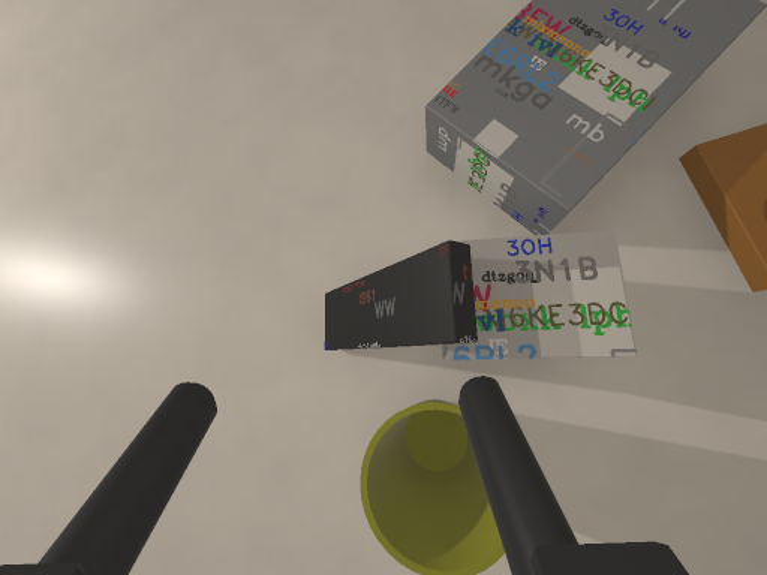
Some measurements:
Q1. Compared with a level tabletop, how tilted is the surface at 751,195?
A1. ~0°.

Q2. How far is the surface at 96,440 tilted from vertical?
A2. ~90°.

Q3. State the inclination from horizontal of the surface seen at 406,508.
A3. ~83°.

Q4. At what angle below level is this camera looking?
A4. ~76°.

